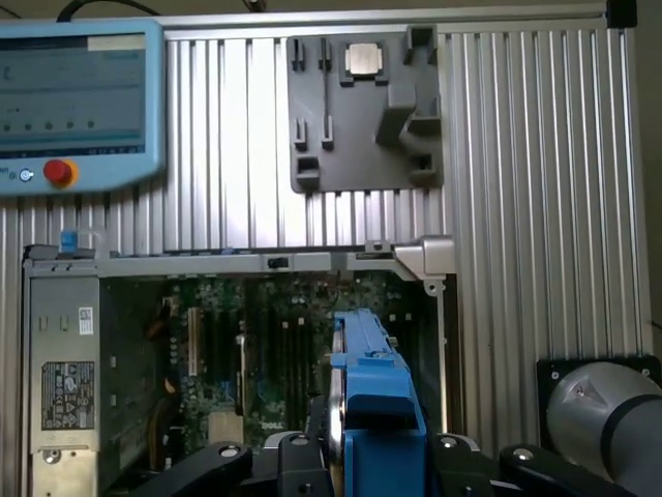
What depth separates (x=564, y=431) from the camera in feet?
1.672

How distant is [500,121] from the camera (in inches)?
21.98

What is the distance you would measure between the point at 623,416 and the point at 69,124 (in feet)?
2.476

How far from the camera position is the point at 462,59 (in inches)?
22.19

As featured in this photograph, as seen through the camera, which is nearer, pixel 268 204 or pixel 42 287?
pixel 42 287

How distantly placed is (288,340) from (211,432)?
0.155 metres

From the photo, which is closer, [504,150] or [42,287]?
[42,287]

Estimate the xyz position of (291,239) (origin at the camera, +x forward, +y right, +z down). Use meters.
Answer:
(0.552, -0.053, -0.018)

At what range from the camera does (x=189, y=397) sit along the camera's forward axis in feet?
1.740

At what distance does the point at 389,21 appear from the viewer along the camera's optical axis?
566 millimetres

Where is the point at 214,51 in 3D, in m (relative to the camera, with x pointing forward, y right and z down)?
(0.565, -0.162, -0.282)

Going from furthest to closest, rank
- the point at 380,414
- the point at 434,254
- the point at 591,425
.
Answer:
the point at 591,425 → the point at 434,254 → the point at 380,414

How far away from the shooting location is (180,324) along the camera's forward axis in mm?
530

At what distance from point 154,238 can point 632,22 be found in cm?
72.3

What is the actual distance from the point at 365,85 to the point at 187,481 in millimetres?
551

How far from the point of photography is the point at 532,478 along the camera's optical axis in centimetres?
8.7

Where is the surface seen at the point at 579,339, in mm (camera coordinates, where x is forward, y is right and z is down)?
(548, 339, 117)

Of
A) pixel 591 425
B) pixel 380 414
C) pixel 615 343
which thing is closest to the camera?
pixel 380 414

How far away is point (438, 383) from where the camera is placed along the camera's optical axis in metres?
0.388

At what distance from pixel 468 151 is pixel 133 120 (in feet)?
1.469

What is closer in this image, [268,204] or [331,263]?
[331,263]

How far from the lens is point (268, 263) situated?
1.257 feet

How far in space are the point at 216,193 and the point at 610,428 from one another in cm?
55.2
